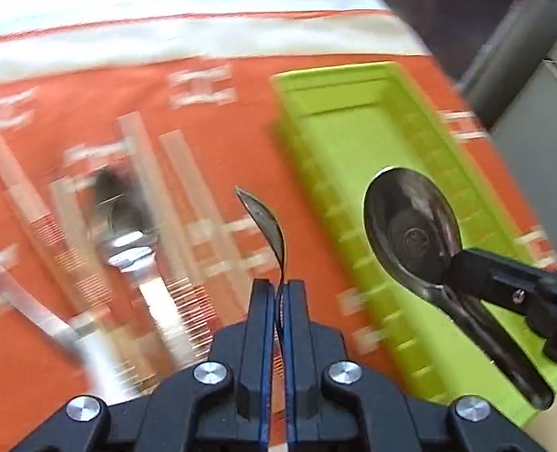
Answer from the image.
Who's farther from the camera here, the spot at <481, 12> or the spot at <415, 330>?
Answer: the spot at <481, 12>
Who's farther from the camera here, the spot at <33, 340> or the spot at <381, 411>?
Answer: the spot at <33, 340>
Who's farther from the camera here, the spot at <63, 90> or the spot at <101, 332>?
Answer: the spot at <63, 90>
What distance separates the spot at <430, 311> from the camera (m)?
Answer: about 0.281 m
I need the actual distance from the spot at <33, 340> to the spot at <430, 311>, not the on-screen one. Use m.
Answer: about 0.263 m
